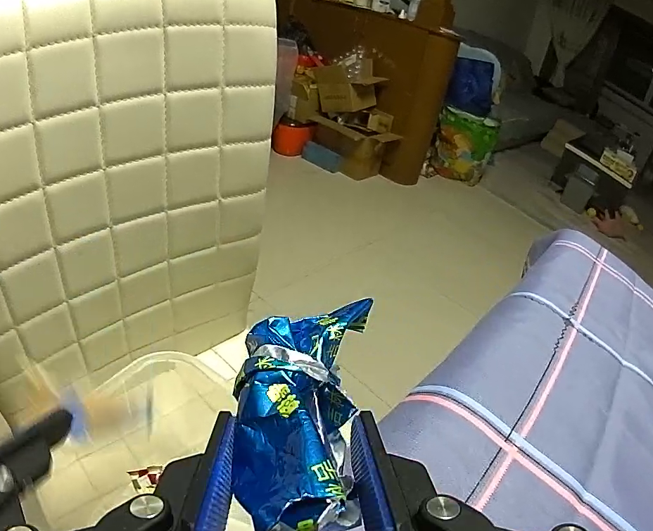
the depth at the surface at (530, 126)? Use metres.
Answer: 3.567 m
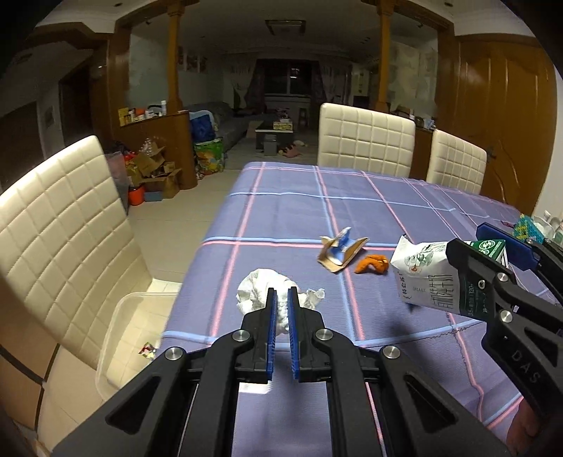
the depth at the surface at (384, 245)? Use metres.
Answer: 0.344 m
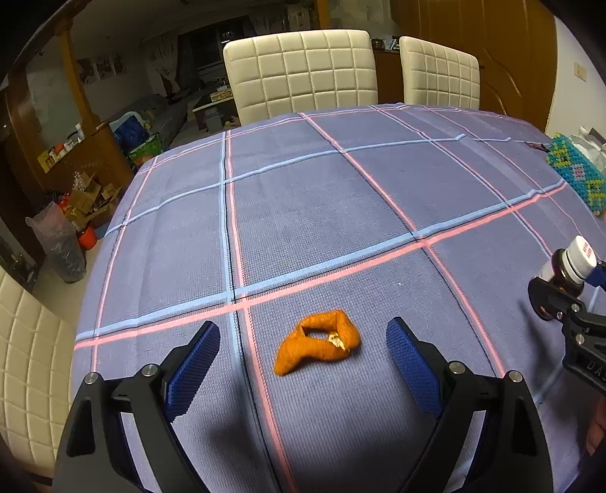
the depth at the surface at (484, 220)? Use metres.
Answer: 0.184 m
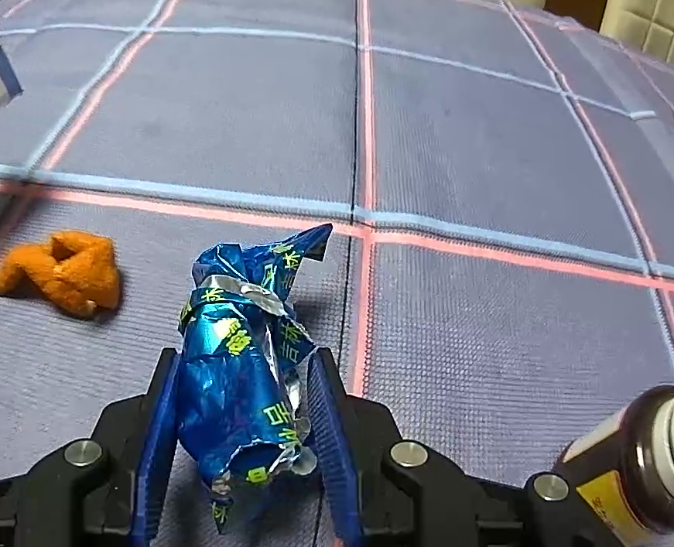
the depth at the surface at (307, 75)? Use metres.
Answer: 0.266 m
